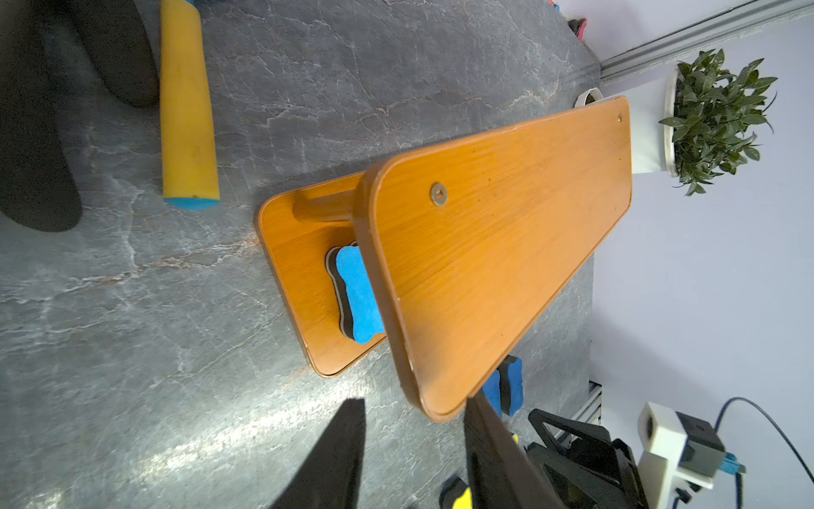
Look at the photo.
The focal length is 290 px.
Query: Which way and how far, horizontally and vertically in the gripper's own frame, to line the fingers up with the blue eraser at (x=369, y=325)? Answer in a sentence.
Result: The sideways and vertical offset from the gripper's axis to the blue eraser at (x=369, y=325) is 3.1cm to the left and 5.8cm down.
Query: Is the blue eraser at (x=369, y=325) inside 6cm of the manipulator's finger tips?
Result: Nope.
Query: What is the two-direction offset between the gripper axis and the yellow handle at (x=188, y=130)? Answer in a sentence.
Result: It's 11.7cm to the left and 7.4cm up in the gripper's frame.
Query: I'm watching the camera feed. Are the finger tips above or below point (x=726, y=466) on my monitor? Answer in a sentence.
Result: The finger tips appear above point (x=726, y=466) in the camera image.
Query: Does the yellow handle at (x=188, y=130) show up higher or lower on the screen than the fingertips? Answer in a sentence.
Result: The yellow handle at (x=188, y=130) is higher in the 2D image.
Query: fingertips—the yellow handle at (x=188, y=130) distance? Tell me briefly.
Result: About 17.0cm from the yellow handle.
